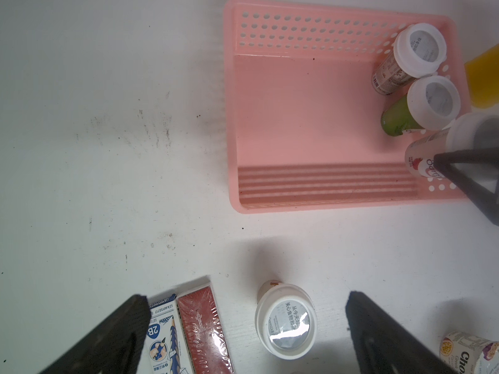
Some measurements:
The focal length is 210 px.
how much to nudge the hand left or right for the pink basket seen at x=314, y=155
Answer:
right 4.1 inches
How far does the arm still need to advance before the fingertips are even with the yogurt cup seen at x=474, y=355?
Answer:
3.7 inches
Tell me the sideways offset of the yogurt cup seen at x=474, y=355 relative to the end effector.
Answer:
right 12.0 inches
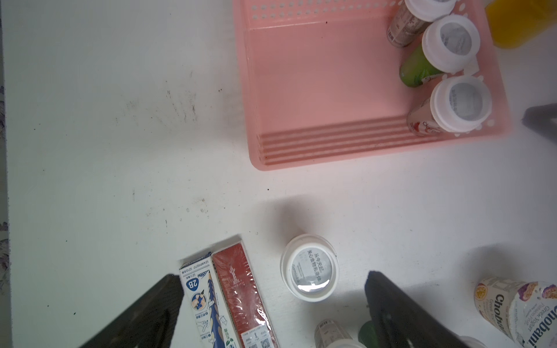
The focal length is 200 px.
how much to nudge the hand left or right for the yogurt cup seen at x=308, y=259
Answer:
right 1.6 inches
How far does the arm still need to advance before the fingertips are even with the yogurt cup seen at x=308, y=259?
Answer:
4.0 inches
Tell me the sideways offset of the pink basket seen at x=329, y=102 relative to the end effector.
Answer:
right 3.6 inches
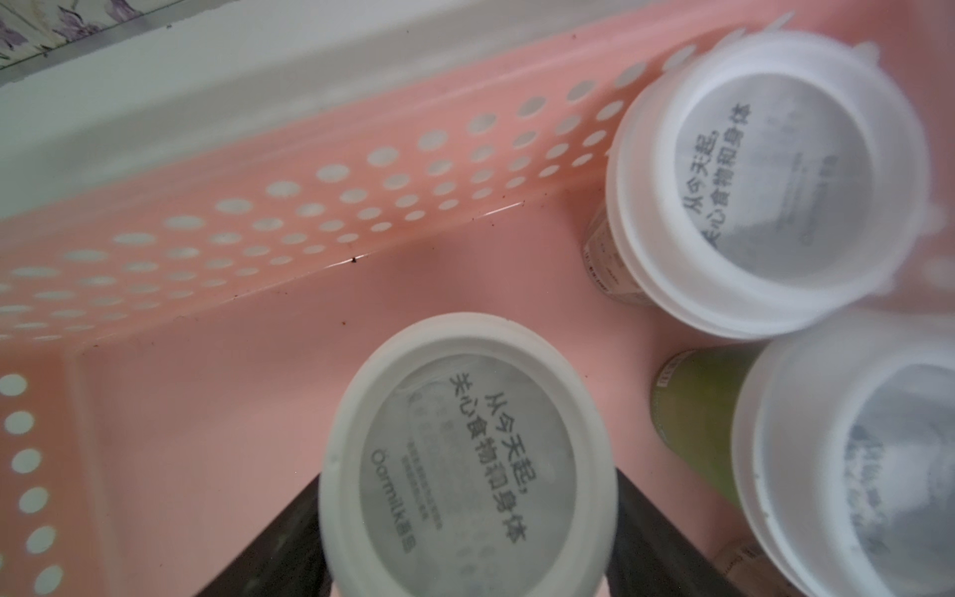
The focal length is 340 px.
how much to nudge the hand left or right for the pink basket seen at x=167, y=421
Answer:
left 5.6 inches
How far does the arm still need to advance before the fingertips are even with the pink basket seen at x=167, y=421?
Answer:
2.0 inches
